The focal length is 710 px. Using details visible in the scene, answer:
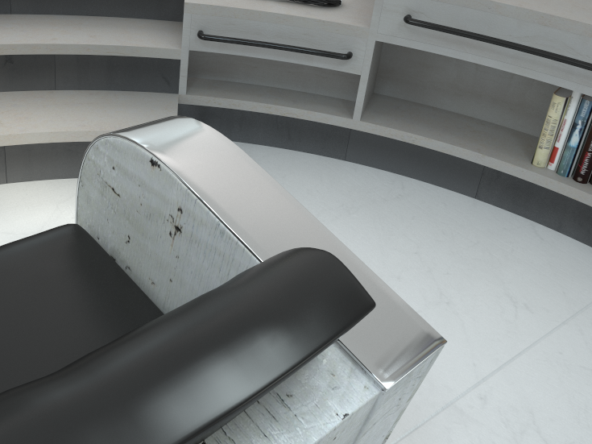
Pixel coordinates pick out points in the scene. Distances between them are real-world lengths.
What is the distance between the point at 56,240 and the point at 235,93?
5.03ft

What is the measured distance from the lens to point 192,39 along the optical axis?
252 centimetres

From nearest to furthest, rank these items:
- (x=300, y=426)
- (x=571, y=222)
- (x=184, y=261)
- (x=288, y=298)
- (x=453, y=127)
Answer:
(x=288, y=298), (x=300, y=426), (x=184, y=261), (x=571, y=222), (x=453, y=127)

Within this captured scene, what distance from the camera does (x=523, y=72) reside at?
234 cm

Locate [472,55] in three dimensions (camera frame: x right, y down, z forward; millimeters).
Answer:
(592, -560, 2392)

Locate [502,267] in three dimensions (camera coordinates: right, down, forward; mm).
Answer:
(632, 139, 2236)

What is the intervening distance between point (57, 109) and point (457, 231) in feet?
4.61

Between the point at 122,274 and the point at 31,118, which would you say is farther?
the point at 31,118

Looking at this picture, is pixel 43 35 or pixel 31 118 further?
pixel 43 35

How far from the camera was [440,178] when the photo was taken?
264cm

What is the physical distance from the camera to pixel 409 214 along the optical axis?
2441 millimetres

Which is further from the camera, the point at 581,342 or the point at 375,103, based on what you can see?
the point at 375,103

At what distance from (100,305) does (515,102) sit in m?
2.01

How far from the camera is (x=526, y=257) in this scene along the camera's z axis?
2309 millimetres

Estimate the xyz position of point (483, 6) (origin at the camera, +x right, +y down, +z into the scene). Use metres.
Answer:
(0.61, -0.70, 2.31)

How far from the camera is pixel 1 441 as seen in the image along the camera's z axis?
0.58 meters

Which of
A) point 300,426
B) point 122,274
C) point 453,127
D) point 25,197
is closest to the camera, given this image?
point 300,426

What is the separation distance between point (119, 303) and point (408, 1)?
1.62 meters

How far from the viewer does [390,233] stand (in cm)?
232

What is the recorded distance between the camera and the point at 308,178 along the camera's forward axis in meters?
2.57

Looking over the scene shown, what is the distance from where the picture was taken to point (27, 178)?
7.46ft

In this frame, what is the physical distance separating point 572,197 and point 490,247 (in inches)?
13.5

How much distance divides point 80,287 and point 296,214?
39 centimetres
